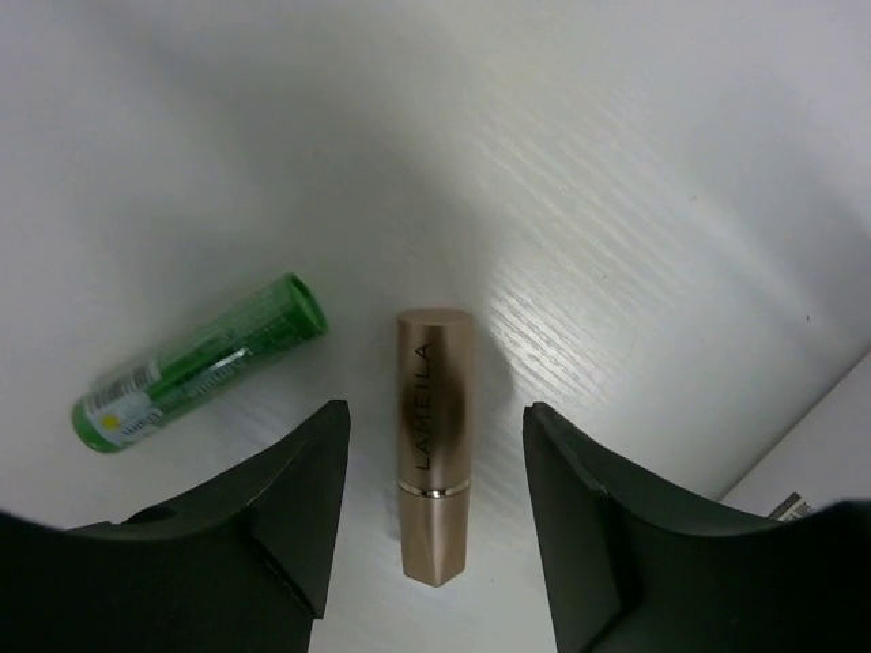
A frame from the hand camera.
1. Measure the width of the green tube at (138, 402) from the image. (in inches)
The physical width of the green tube at (138, 402) comes out to 0.6in.
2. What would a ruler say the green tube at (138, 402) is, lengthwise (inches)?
The longest visible dimension of the green tube at (138, 402) is 2.7in.
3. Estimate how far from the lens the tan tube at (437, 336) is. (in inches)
The tan tube at (437, 336) appears at a camera distance of 5.4in.
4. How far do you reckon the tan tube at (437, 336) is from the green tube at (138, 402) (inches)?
The tan tube at (437, 336) and the green tube at (138, 402) sit about 3.0in from each other.
